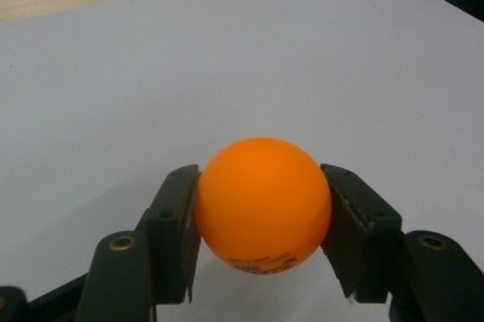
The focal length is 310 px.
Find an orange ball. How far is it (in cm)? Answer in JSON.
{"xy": [264, 204], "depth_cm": 6.5}
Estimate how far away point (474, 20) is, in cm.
32.3
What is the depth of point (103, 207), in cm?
14.8
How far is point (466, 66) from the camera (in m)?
0.269
